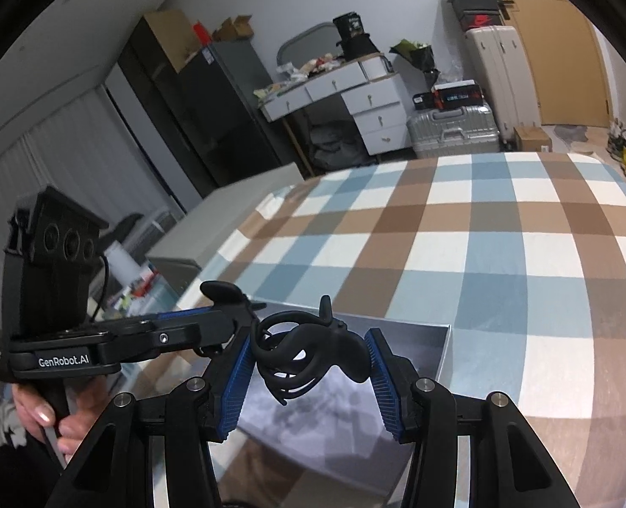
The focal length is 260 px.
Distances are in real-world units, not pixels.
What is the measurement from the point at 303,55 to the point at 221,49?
632 millimetres

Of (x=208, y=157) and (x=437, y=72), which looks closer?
(x=437, y=72)

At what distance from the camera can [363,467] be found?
0.415 ft

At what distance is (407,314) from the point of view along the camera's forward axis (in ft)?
0.701

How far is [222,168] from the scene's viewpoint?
2317 mm

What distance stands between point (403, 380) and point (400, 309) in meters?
0.156

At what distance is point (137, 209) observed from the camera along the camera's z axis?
272.6 cm

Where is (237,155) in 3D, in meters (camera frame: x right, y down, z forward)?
(-0.648, -0.851, 2.070)

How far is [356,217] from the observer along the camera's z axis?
1.251ft

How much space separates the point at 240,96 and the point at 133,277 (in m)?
1.432

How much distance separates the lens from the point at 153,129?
2.243 meters

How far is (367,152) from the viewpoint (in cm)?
168.7

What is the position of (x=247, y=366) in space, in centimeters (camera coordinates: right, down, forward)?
(-2.6, 4.5, 9.5)

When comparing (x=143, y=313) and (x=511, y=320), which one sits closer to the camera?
(x=511, y=320)

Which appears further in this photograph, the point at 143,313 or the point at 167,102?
the point at 167,102

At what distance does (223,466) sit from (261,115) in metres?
2.050

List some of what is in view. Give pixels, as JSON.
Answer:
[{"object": "open grey box", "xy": [443, 353]}]

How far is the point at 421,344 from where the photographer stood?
0.458 ft
